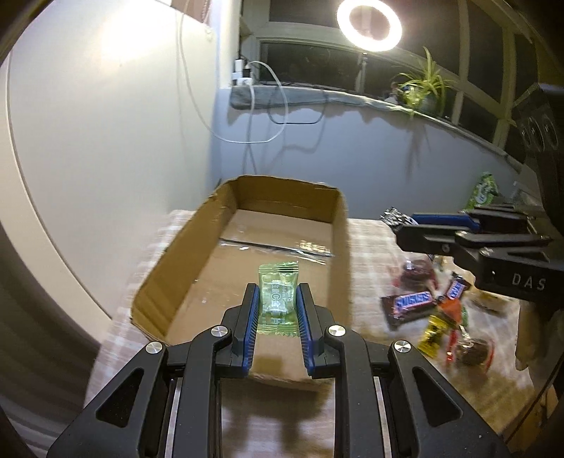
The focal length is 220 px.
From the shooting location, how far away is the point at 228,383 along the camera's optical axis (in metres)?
0.155

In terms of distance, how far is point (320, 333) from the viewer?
0.258 feet

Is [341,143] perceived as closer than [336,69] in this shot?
Yes

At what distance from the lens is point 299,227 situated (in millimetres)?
323

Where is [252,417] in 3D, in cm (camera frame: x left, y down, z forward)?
(2.1, 15.3, 13.2)

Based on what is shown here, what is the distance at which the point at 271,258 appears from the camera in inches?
10.76

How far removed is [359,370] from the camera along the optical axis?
5.6 centimetres

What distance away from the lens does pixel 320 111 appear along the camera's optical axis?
59.7 cm

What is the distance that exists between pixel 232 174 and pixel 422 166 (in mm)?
733

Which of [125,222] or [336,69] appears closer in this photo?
[125,222]

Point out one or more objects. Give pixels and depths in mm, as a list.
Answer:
- open brown cardboard box (246, 254): 277 mm
- green foil candy sachet (277, 298): 118 mm

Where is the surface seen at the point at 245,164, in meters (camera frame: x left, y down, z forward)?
(0.113, -0.243, 0.720)

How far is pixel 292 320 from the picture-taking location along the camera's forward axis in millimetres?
111

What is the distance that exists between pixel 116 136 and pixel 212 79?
441 mm

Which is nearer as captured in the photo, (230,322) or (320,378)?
(320,378)

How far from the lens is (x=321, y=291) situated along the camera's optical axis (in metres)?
0.237

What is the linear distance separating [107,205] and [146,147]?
12.1 cm

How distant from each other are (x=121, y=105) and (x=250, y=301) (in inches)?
11.23
